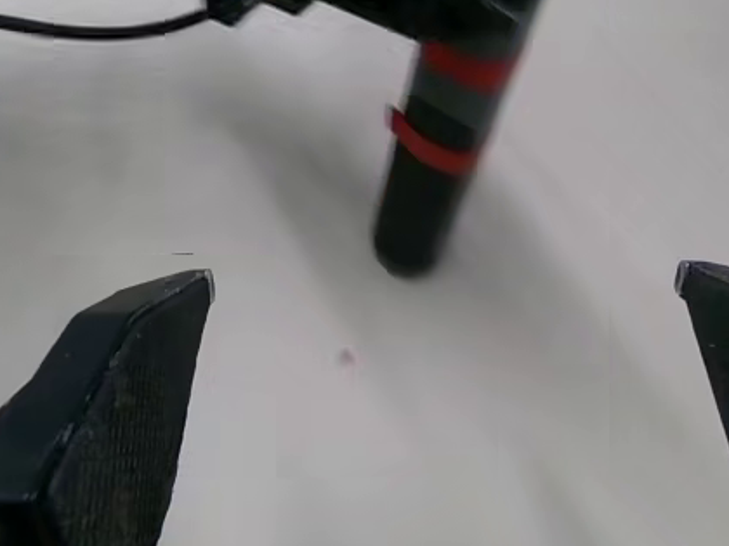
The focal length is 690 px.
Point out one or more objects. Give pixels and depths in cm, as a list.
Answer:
- screwdriver (446, 141): 23.1 cm

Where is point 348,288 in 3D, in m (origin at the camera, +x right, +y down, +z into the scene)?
(-0.007, 0.006, 0.295)

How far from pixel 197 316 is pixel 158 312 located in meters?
0.015

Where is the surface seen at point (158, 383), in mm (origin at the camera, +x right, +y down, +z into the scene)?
(-24, 13, 81)

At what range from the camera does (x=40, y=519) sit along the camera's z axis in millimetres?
58

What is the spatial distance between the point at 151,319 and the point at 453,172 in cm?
18.0

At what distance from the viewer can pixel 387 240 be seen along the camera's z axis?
0.284 m

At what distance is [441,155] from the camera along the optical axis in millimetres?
237

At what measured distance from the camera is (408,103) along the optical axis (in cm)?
23.1

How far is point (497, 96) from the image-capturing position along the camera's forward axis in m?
0.216

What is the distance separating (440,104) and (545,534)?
0.152 metres

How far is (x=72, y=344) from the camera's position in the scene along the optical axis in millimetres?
73

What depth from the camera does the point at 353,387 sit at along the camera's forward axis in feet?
0.896

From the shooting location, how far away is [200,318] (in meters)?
0.098
